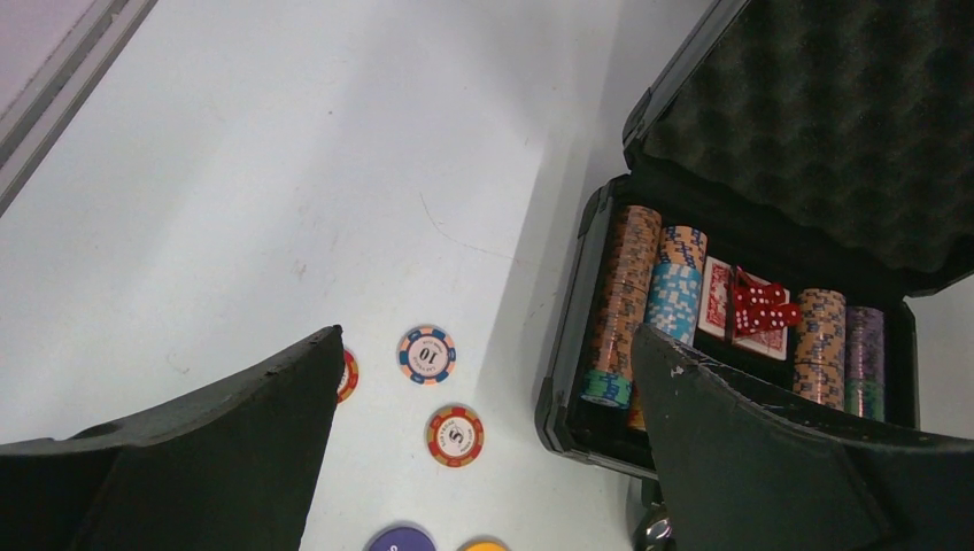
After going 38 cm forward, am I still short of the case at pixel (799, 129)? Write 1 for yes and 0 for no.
0
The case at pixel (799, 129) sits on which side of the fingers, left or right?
right
